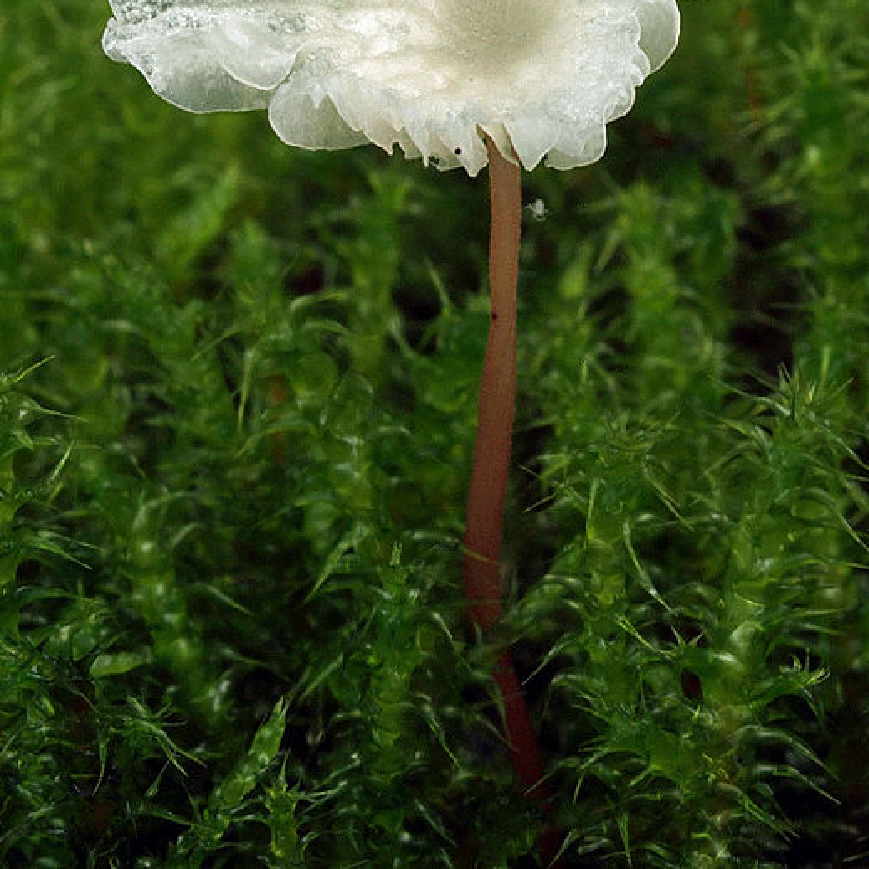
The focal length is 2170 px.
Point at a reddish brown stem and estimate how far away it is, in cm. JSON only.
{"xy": [499, 471], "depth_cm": 9.4}
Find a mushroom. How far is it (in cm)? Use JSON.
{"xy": [442, 4], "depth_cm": 9.4}
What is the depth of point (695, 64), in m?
0.128
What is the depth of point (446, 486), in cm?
10.3
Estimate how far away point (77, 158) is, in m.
0.125
